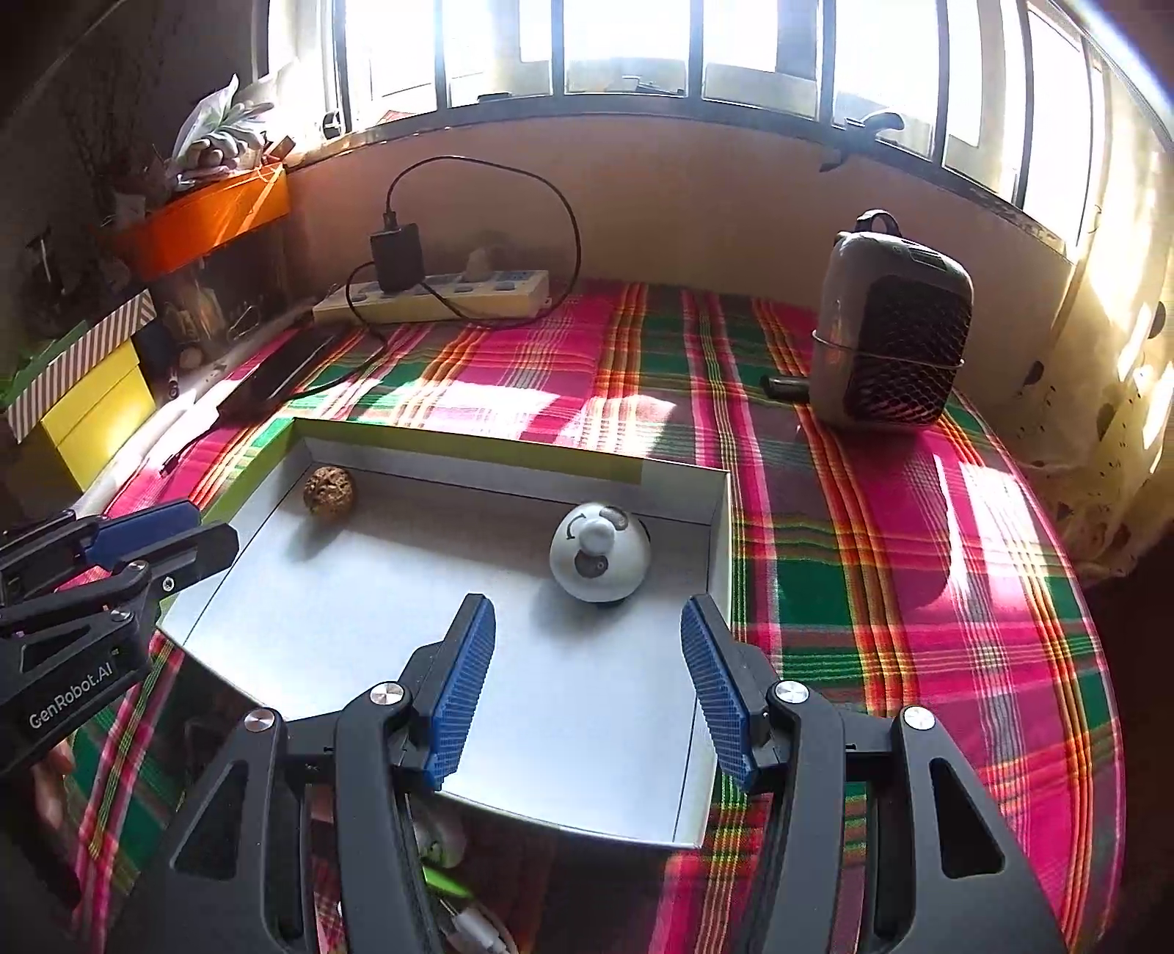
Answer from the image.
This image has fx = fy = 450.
For the white domed knob toy versus the walnut, the bigger one in real life is the white domed knob toy.
The way the small heater must go, vertically in the frame, to land at the walnut is down.
The side of the image the walnut must move toward to reach the white domed knob toy is the right.
To reach the horizontal middle of the picture, the small heater must slide left.
In this photo, the way the plaid cloth seen at (902, 568) must go, left or right, to reach the walnut is left.
Vertical direction in the photo, the white domed knob toy to the small heater: up.
The way the small heater must go, vertically in the frame, to land at the plaid cloth seen at (902, 568) is down.
